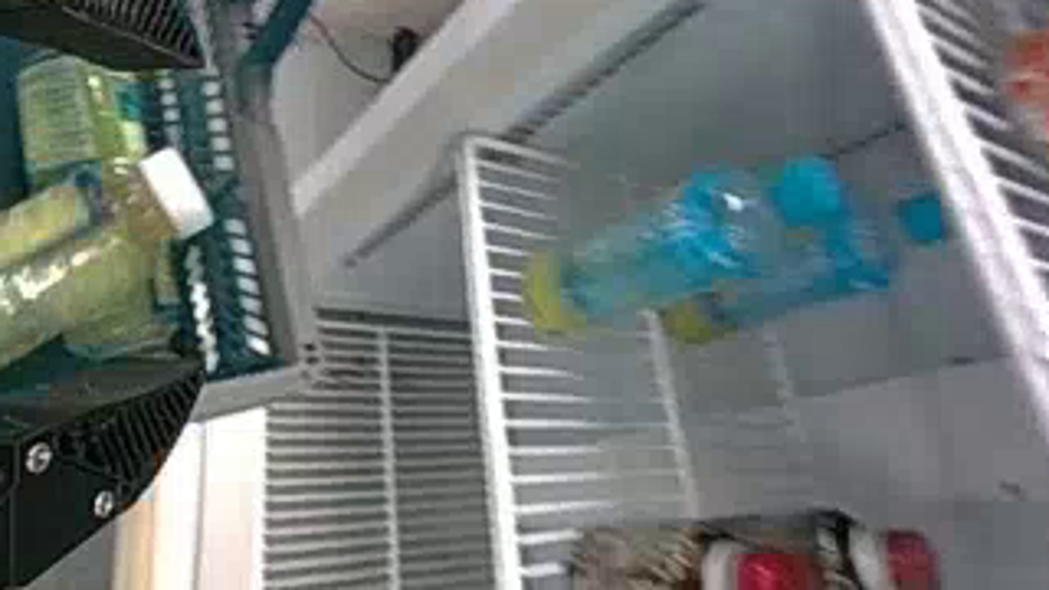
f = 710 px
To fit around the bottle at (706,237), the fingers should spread 0.05m.
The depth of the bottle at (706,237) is 0.38m.
